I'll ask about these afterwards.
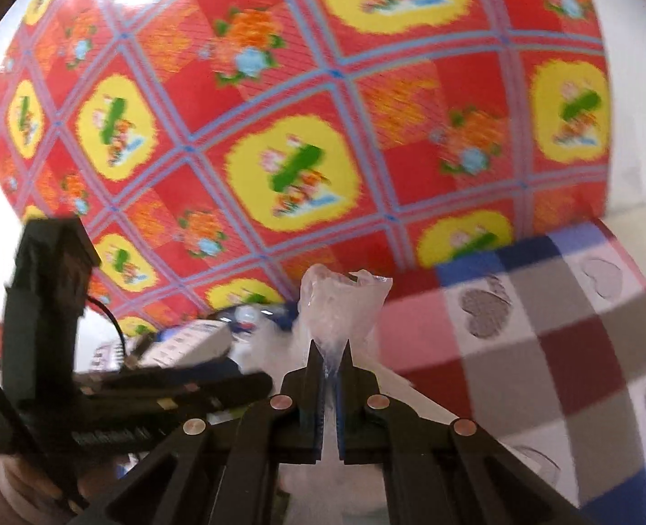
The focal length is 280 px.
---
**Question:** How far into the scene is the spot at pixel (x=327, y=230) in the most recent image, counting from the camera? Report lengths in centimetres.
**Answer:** 28.9

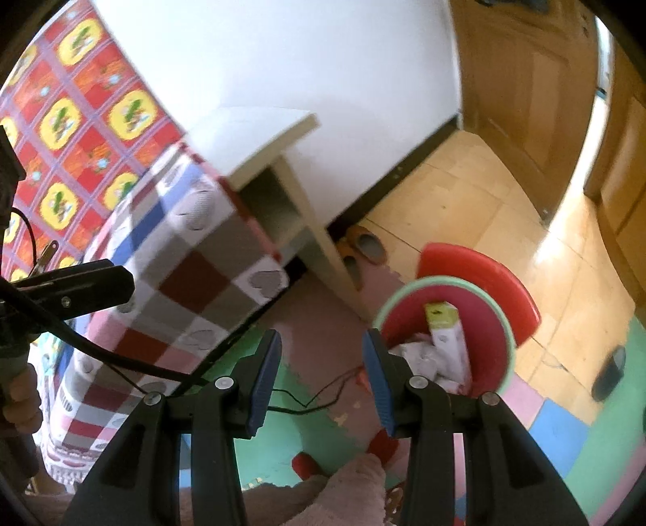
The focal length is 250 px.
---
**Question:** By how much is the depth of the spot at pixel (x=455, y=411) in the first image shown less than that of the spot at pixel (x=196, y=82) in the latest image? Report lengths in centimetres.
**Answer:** 24.3

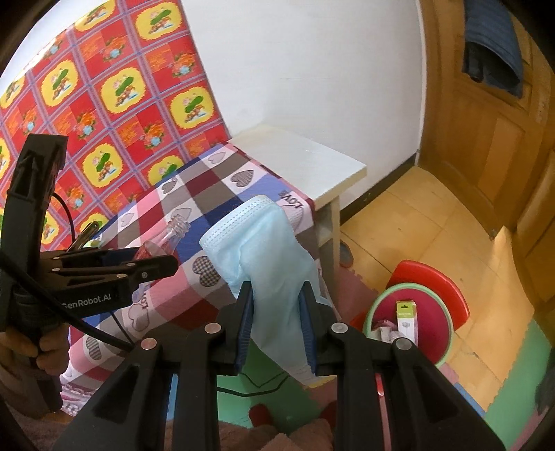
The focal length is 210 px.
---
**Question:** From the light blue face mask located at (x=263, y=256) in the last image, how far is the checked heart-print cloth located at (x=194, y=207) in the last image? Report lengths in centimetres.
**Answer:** 32.6

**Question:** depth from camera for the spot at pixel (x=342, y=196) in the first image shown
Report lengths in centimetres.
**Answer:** 26.2

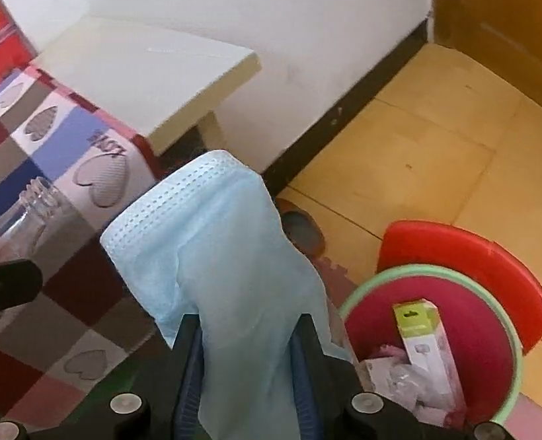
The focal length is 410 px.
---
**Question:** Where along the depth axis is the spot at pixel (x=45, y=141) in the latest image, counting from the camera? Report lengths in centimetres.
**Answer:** 37.2

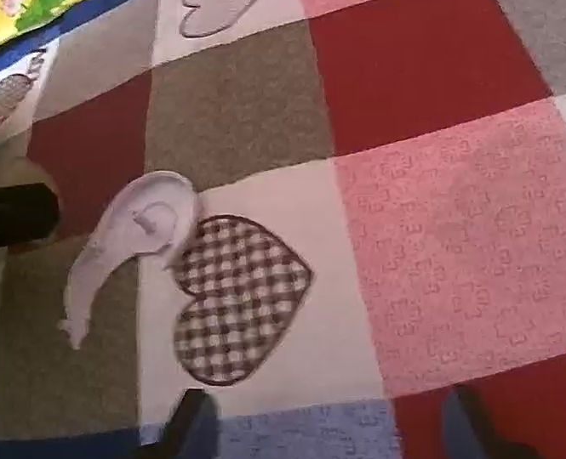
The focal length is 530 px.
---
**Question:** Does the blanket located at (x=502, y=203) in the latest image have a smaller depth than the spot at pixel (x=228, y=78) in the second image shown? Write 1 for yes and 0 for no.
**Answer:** 1

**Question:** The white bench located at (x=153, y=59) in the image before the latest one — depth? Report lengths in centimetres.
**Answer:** 41.4

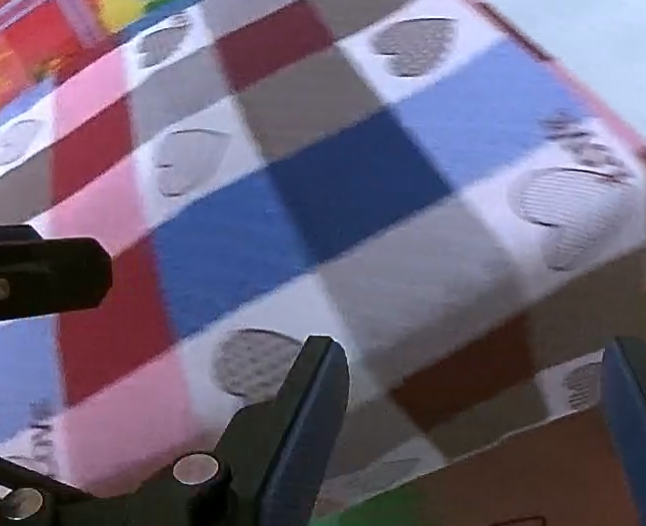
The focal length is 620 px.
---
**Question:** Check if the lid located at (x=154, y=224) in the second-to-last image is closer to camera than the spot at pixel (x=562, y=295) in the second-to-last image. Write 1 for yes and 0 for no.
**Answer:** 0

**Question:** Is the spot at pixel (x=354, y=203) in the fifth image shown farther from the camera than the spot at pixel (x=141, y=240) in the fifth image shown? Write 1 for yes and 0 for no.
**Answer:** 0

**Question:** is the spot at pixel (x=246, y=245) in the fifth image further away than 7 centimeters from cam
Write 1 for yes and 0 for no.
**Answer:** 1

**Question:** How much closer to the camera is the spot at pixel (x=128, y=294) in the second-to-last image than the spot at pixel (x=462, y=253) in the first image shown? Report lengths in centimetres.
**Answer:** 11.5

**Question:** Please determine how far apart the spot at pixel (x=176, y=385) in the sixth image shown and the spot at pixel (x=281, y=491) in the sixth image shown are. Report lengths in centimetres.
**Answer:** 19.3

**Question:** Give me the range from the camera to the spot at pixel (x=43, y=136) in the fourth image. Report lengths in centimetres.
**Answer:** 38.0

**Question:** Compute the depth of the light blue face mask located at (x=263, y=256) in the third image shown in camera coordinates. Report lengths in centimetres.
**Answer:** 12.1

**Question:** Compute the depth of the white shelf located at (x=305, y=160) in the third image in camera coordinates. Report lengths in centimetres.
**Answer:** 41.8

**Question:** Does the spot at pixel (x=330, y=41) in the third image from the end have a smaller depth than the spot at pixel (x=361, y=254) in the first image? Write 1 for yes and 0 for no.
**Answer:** 0

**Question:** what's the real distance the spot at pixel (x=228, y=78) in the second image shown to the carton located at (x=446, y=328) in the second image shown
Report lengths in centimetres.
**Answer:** 76.3

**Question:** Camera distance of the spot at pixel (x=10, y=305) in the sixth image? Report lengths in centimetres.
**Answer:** 13.7

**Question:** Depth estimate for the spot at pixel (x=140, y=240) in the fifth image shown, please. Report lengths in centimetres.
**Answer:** 18.1

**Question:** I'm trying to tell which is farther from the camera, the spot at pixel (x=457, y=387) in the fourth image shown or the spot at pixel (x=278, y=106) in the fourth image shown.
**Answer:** spot at pixel (x=278, y=106) in the fourth image shown

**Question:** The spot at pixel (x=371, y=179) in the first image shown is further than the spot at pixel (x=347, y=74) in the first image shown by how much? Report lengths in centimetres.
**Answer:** 6.3

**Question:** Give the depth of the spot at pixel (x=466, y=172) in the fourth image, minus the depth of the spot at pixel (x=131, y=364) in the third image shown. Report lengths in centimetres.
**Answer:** 110.6

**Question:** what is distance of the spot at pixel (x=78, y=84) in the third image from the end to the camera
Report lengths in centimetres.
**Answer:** 42.4

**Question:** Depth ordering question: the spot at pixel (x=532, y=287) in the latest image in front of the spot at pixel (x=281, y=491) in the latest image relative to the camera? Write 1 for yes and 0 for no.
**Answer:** 0

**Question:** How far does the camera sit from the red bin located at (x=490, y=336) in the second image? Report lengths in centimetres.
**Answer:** 37.0

